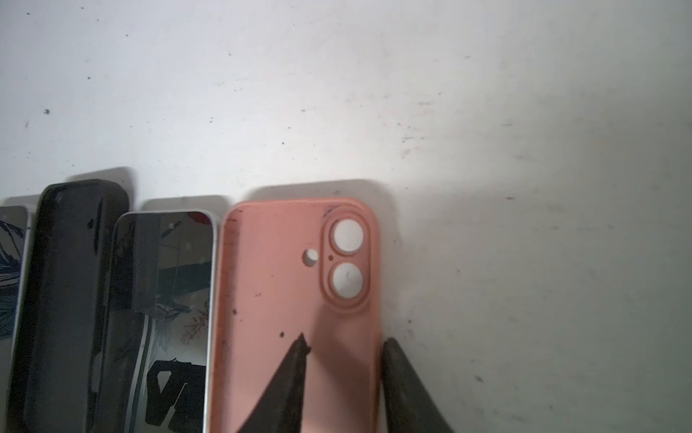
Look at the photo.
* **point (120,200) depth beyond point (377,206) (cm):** 3.6
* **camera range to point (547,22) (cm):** 9.4
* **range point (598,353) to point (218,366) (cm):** 14.5
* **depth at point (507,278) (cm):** 8.9
